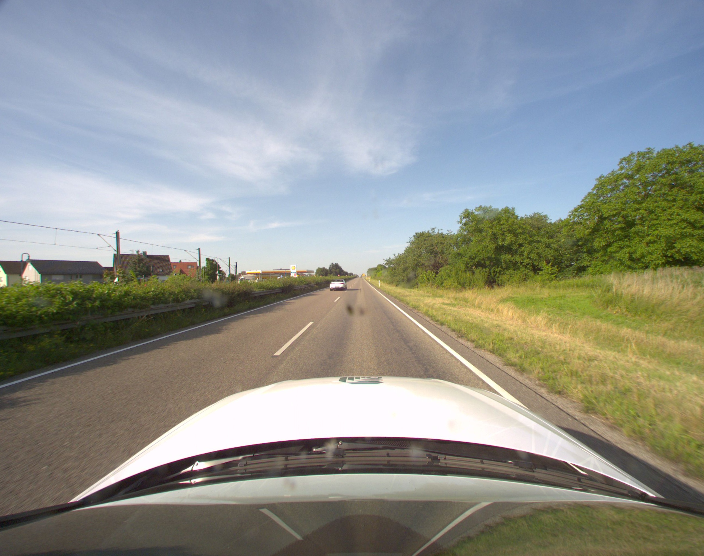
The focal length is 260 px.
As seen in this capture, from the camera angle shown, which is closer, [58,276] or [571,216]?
[571,216]

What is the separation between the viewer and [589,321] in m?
11.0

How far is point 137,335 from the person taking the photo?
6.99m

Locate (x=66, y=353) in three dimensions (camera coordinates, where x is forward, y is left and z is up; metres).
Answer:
(5.24, 5.76, -1.51)

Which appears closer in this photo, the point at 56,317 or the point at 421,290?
the point at 56,317

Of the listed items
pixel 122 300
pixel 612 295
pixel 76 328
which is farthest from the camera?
pixel 612 295

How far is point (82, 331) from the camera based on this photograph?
19.6 feet

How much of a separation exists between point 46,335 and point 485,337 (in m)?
9.83

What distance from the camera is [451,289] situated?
24.3 meters

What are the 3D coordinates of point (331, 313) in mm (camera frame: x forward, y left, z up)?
(11497, 1095, -1588)

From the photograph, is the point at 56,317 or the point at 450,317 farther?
the point at 450,317

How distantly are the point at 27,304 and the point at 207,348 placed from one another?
3507mm

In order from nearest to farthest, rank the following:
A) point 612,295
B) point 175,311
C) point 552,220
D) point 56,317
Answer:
point 56,317 < point 175,311 < point 612,295 < point 552,220

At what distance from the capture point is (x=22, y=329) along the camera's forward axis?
507cm

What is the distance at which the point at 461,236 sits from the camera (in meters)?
34.1

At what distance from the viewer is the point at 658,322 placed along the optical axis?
9.66 metres

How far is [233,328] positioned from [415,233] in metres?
51.7

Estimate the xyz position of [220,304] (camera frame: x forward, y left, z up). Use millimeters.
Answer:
(12039, 6230, -1247)

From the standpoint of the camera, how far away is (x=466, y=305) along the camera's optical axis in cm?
1572

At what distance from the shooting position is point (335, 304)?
15.2 meters

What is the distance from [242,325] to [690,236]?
37.6m

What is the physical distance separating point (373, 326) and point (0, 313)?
7779 mm

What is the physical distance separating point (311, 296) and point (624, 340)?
18.8 meters
